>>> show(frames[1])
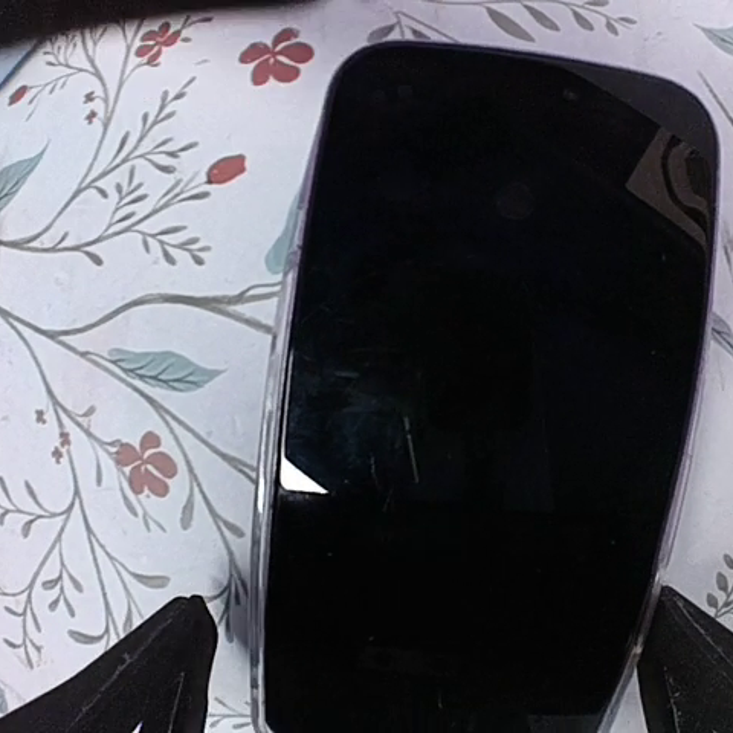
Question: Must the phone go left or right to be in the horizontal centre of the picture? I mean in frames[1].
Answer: left

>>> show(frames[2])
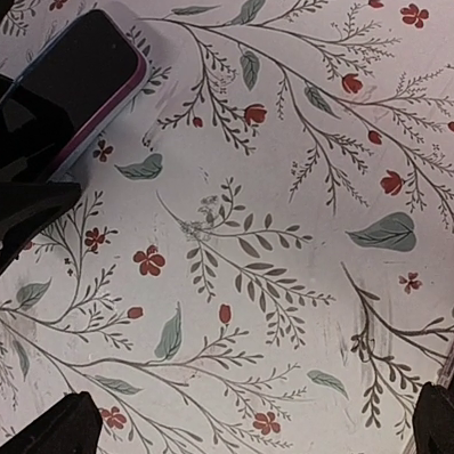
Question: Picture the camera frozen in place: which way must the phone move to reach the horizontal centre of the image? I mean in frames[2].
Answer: right

